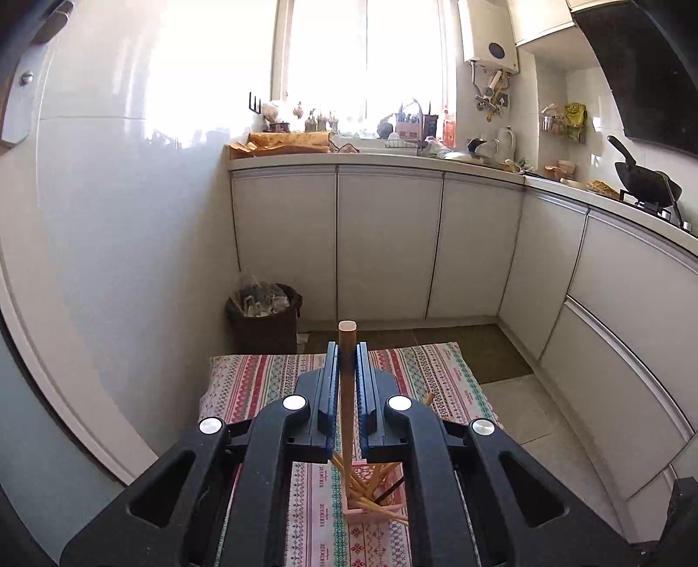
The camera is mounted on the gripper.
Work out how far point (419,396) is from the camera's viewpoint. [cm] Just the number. 51.2
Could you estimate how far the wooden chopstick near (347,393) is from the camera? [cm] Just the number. 12.2
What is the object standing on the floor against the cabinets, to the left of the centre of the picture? It is a dark waste bin with a plastic bag in it.
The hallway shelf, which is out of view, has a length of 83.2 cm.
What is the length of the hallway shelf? 83.2 cm
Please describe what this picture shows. A two-jawed gripper holds an upright stick above a patterned cloth in a kitchen with pale cabinets, a bright window and a cluttered countertop.
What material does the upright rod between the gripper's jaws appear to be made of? Wood
